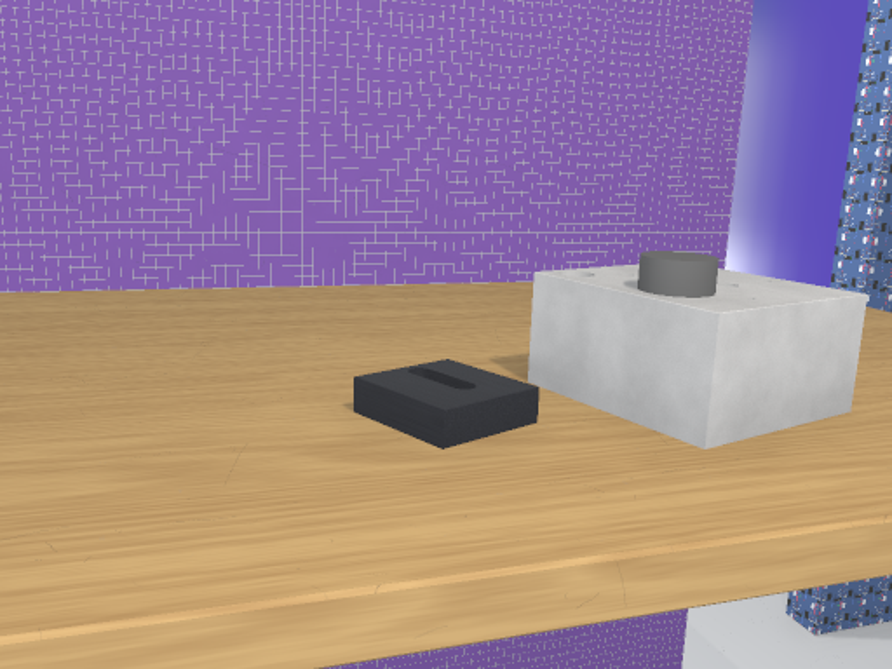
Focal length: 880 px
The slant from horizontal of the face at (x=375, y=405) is 90°.
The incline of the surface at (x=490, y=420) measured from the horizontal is 90°.
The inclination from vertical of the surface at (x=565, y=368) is 0°.
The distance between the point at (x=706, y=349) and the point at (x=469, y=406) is 128 mm.
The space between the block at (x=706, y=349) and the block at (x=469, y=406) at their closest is 51 mm.
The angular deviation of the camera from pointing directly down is 77°.
